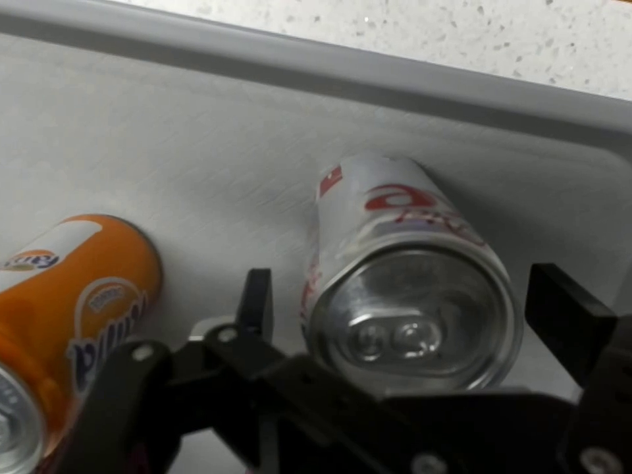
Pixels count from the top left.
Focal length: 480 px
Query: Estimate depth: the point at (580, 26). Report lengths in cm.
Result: 19.3 centimetres
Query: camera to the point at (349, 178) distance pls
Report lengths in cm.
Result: 17.6 centimetres
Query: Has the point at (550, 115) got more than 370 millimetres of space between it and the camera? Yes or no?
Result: no
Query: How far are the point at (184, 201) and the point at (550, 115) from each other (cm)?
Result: 15.8 centimetres
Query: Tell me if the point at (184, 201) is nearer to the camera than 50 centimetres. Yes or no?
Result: yes
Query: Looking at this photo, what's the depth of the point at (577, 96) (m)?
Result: 0.186 metres
